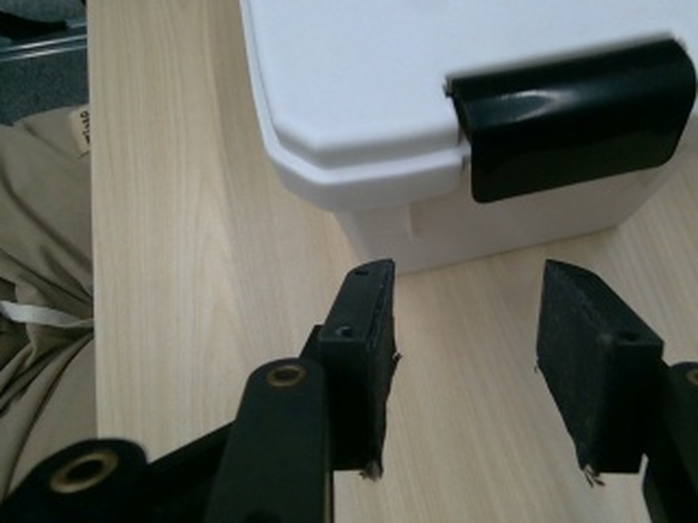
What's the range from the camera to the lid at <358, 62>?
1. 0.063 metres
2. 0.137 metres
2. 0.137 metres
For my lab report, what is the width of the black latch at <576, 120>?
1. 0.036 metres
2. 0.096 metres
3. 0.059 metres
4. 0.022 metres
1. 0.036 metres
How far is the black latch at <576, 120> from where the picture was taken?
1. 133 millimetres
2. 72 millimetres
1. 133 millimetres
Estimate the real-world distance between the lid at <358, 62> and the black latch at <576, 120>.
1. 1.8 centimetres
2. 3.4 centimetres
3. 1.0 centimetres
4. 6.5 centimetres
4. 6.5 centimetres
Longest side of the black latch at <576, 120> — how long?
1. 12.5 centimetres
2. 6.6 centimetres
2. 6.6 centimetres
